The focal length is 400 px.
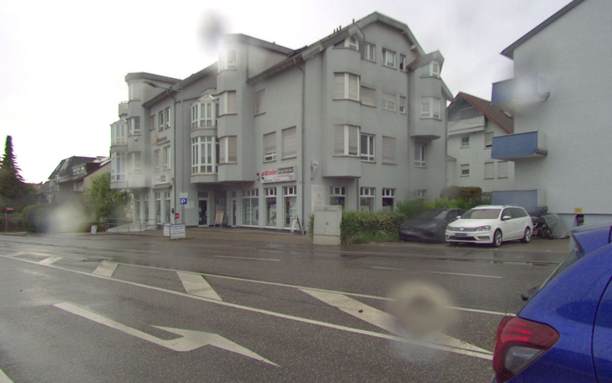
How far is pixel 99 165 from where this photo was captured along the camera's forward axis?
60.0m

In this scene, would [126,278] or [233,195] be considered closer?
[126,278]

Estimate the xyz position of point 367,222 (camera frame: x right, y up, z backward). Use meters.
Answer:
(2.65, -1.30, -17.37)

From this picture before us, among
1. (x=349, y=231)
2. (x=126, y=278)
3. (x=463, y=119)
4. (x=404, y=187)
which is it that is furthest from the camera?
(x=463, y=119)

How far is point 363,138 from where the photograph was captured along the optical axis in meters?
26.9

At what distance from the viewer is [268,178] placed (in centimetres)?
2441

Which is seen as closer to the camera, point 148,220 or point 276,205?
point 276,205

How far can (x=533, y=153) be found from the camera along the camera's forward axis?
19.1 meters

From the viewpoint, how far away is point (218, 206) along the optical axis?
98.4 feet

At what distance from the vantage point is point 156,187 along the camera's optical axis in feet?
103

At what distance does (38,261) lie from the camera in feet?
43.9

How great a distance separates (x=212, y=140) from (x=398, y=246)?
16259 mm

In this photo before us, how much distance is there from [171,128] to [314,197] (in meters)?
13.0

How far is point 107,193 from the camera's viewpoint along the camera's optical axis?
39.2 metres

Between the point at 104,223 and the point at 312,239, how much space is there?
91.7 ft

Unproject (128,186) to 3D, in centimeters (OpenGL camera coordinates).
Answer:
(-1470, 42, -3303)

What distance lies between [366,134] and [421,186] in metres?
6.21

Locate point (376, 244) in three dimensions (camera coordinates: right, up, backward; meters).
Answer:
(2.82, -2.08, -16.16)

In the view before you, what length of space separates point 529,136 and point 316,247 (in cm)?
1147

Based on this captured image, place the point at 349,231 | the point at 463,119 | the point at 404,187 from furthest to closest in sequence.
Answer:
1. the point at 463,119
2. the point at 404,187
3. the point at 349,231

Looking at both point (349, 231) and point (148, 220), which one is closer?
point (349, 231)

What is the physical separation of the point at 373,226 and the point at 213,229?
1462 cm

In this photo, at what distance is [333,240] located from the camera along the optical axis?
1597 cm
